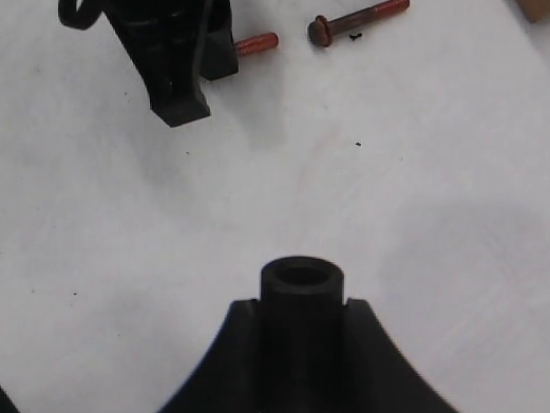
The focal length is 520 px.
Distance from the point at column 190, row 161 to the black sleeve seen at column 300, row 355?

9.7 inches

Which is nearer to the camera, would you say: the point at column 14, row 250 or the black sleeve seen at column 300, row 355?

the black sleeve seen at column 300, row 355

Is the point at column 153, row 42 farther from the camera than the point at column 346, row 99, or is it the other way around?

the point at column 346, row 99

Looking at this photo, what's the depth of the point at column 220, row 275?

13.4 inches

